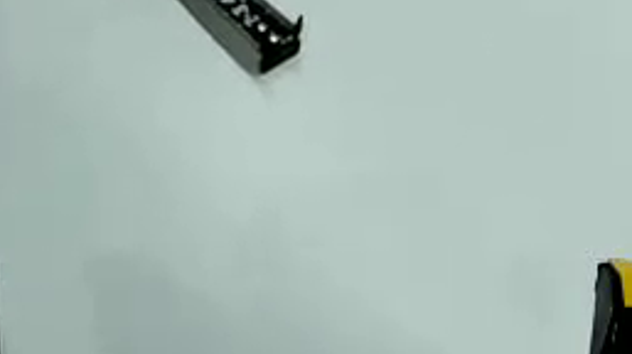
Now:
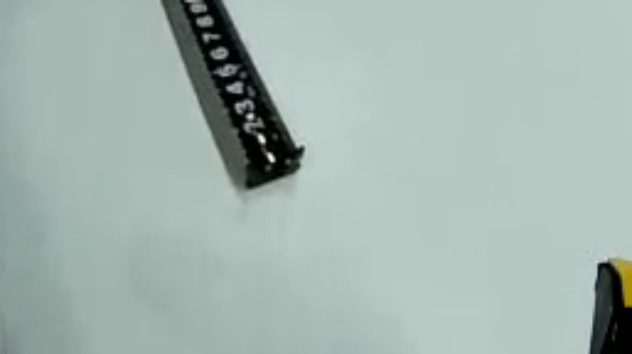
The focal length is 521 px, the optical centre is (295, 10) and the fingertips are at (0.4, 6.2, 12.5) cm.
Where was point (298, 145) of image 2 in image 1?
[293, 22]
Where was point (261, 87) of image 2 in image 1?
out of view
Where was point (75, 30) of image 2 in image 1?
out of view
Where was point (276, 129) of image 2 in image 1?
[272, 18]
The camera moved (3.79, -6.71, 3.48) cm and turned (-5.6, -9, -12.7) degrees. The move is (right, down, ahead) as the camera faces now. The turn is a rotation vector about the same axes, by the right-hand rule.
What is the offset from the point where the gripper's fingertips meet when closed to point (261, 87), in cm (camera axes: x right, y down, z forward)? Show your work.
Same point in image 1: out of view, so can't triangulate
Depth by eye ~ 23.2 cm
Right of the camera = (x - centre x) * depth / focal length = (261 - 295) * 23.2 / 521 = -1.5 cm
Down from the camera = (y - centre y) * depth / focal length = (87 - 10) * 23.2 / 521 = 3.4 cm
From the fingertips = (right, down, depth) - fingertips = (-1.5, 3.4, 23.2) - (0.4, 6.2, 12.5) = (-1.9, -2.8, 10.7) cm
Would closing now pinch that exact spot? no
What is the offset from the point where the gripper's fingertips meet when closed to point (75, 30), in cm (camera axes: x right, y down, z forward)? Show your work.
Same point in image 1: out of view, so can't triangulate
Depth by eye ~ 24.9 cm
Right of the camera ~ -11.2 cm
Down from the camera ~ 1.0 cm
From the fingertips = (right, down, depth) - fingertips = (-11.2, 1.0, 24.9) - (0.4, 6.2, 12.5) = (-11.6, -5.2, 12.4) cm
Would closing now pinch that exact spot? no
